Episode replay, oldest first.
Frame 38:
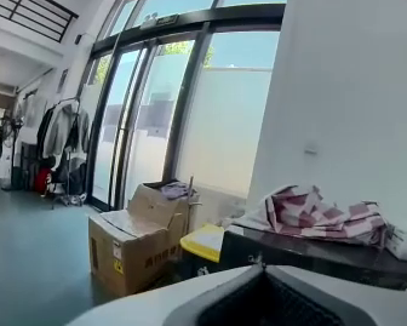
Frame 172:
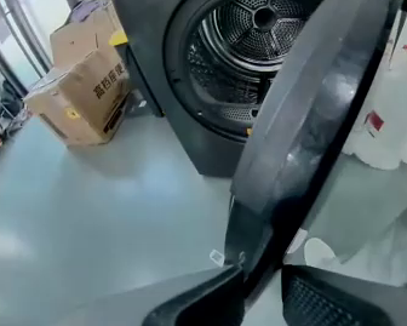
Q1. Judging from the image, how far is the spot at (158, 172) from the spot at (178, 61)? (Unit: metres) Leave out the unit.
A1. 0.62

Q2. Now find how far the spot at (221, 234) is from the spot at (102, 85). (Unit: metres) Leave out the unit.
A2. 1.11

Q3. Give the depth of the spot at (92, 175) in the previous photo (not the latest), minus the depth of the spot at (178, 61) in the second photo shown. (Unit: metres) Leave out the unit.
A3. 2.23

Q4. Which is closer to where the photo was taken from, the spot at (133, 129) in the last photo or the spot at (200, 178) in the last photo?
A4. spot at (200, 178) in the last photo

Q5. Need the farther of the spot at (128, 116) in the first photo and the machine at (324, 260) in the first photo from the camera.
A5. spot at (128, 116) in the first photo

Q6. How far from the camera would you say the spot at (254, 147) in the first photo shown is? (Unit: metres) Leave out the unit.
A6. 1.52

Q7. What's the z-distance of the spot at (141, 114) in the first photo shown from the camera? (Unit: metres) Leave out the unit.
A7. 2.26

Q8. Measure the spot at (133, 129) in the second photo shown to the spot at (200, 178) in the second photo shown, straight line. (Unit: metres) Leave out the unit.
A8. 0.64

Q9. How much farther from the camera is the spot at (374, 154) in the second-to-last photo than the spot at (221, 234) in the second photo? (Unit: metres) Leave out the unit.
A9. 0.15

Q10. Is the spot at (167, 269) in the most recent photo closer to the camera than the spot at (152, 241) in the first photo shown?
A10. yes

